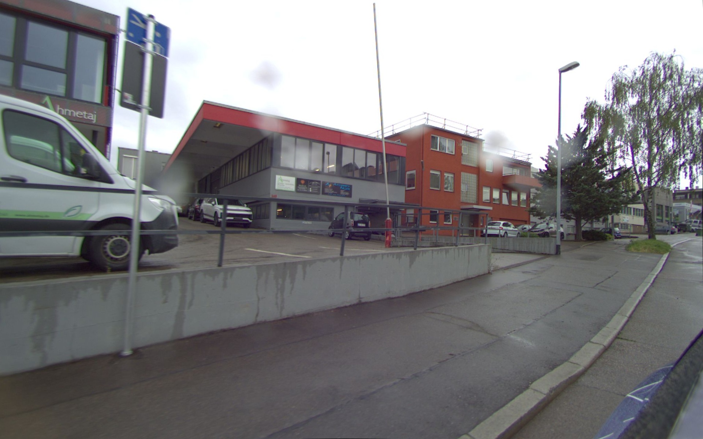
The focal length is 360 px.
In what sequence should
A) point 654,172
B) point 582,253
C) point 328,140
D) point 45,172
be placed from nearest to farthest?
point 45,172, point 582,253, point 328,140, point 654,172

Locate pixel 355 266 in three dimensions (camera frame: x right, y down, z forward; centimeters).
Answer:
(14, 77, 572)

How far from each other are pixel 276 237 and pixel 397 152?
12996mm

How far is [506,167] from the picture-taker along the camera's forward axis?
155ft

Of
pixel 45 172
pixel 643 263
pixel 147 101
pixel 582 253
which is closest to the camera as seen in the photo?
pixel 147 101

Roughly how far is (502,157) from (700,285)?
34976mm

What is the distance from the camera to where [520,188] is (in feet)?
143

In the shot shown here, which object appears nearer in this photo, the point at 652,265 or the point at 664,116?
the point at 652,265

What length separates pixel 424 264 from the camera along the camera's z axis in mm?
7060

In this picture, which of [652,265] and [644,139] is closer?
[652,265]

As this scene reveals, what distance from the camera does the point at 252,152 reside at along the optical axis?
24449 mm

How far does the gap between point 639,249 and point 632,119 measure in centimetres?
1282

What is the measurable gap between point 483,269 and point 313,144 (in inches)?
733

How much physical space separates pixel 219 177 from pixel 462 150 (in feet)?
74.5

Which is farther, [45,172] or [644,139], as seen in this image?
[644,139]

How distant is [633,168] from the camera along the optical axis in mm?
29522

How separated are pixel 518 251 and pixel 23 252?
17422 millimetres

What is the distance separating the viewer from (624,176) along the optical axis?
86.2 ft

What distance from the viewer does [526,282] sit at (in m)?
8.52

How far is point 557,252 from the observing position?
16.2 m

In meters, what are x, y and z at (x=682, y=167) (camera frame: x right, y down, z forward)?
(23.42, -3.21, 25.35)

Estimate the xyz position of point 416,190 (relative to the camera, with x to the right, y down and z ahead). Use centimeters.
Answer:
(619, -216, 3212)

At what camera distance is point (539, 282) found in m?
8.43
